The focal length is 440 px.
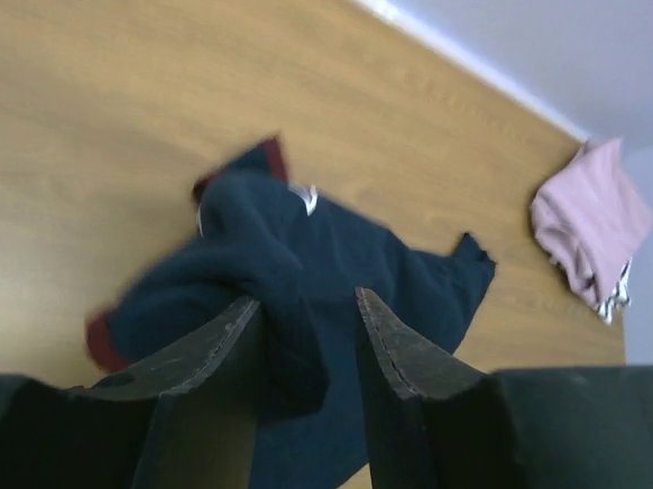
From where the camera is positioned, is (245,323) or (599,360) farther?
(599,360)

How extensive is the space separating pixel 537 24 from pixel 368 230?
364 millimetres

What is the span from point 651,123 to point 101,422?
35.08 inches

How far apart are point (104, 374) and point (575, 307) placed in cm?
62.0

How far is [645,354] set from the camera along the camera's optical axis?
2.282 ft

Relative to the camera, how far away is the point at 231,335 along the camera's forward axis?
101 mm

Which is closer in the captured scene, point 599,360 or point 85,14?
point 85,14

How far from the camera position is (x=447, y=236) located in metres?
0.520

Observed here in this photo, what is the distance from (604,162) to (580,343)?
0.914 ft

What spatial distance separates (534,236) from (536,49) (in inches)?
9.90

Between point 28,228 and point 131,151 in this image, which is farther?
point 131,151

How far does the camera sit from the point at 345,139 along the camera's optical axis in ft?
1.522

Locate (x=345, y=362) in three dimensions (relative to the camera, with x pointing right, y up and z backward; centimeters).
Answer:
(1.6, -10.5, -38.9)

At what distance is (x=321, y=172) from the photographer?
0.440m

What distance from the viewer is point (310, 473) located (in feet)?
1.210

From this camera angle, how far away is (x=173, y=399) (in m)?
0.061

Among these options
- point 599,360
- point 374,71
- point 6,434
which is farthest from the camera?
point 599,360

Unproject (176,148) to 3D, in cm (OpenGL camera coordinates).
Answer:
(-12.5, 8.0, -36.7)

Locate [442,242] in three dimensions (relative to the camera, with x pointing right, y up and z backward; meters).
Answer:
(0.136, 0.002, -0.515)

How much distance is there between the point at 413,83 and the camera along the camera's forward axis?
53.7 cm

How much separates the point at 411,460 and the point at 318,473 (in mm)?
355

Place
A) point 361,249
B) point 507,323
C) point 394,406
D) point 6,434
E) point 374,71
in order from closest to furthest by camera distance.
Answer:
point 6,434 → point 394,406 → point 361,249 → point 374,71 → point 507,323

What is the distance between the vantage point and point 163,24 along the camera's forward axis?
1.246ft
